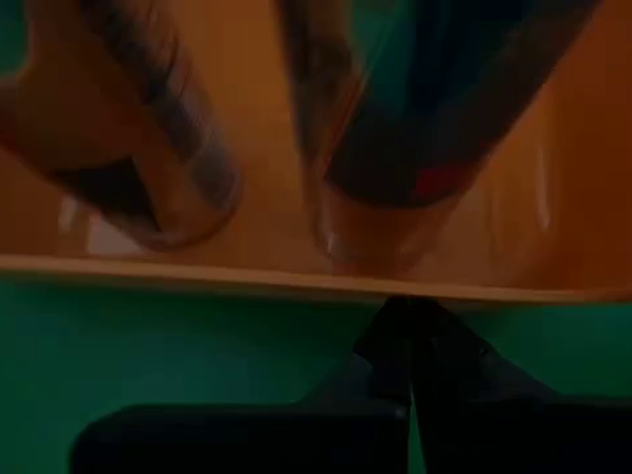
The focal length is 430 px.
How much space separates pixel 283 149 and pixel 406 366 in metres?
0.136

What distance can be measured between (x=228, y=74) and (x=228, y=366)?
0.126m

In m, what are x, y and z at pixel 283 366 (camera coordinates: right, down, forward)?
(-0.012, 0.048, 0.161)

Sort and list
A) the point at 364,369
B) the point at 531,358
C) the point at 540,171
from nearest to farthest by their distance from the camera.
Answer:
the point at 364,369
the point at 531,358
the point at 540,171

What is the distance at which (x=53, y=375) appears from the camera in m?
0.164

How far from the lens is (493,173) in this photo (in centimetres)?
18.3

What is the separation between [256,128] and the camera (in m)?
0.190

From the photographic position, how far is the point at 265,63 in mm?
198

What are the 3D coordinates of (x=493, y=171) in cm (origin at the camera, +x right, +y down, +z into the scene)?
(7.8, -2.9, 18.3)

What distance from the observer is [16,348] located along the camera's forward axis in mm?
168

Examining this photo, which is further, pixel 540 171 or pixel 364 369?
pixel 540 171

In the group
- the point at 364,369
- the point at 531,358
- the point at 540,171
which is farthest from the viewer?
the point at 540,171

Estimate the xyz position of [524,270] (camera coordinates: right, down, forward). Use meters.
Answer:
(0.087, 0.014, 0.170)

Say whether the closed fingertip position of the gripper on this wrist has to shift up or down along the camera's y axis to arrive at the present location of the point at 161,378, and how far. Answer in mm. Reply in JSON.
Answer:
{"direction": "down", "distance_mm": 33}

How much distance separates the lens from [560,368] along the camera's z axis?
0.507 feet

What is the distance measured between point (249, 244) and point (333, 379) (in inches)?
4.58

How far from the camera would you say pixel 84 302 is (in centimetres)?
17.3

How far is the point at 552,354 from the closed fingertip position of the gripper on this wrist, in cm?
9.0

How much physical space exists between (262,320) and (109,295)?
0.060 m

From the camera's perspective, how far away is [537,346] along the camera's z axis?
158 millimetres

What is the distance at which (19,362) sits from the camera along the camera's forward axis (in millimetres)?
166

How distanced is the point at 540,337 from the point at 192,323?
13.4 cm

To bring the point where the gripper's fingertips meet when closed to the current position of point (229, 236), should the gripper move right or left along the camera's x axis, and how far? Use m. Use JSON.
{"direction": "left", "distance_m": 0.055}

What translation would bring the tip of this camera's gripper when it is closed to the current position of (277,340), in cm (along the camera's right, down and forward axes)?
(-3.5, 2.0, 5.7)

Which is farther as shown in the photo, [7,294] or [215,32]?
[215,32]

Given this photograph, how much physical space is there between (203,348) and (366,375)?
114 millimetres
